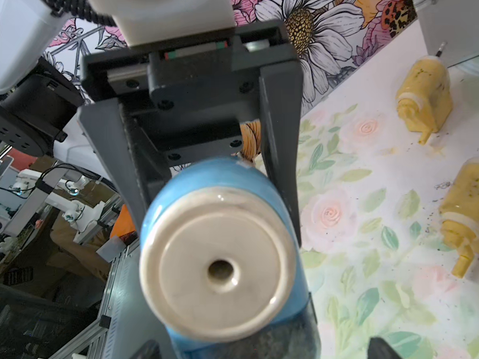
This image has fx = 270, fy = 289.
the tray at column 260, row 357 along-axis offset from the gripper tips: 0.006 meters.
